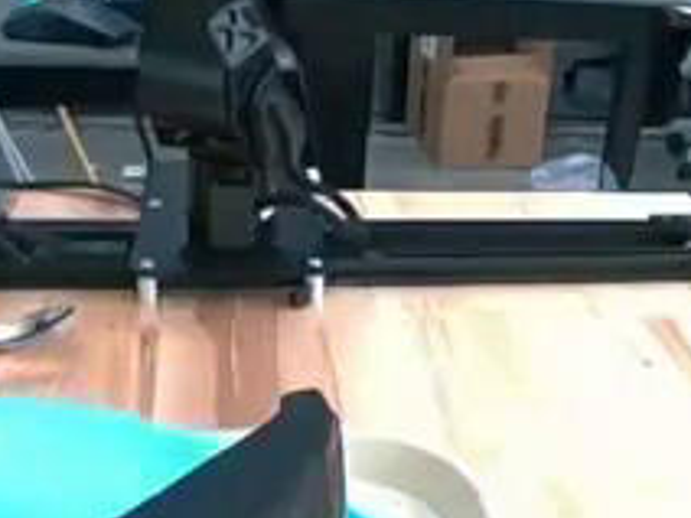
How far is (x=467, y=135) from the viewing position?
138.37 inches

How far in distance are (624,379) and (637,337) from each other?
0.190 feet

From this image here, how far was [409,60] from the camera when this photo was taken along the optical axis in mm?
3720

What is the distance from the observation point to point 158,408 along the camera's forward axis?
57.9 cm

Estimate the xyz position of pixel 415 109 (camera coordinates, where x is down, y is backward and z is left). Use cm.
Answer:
(-52.2, -368.0, -25.7)

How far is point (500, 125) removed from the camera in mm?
3506

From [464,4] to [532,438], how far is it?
0.624m

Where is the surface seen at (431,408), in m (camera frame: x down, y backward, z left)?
(0.083, -0.586, -0.050)

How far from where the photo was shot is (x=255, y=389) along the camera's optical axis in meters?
0.603

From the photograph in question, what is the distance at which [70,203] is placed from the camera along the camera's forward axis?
0.822 m

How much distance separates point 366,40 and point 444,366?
0.535 meters

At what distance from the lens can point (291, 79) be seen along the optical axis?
696 mm

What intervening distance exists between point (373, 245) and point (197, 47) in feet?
0.680

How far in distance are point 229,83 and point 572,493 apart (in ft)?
1.007

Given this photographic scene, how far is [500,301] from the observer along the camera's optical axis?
715 millimetres

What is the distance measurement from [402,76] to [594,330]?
3.163m

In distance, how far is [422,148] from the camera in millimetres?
3654

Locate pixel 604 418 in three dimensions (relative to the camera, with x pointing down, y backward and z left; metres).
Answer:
(0.090, -0.582, -0.147)
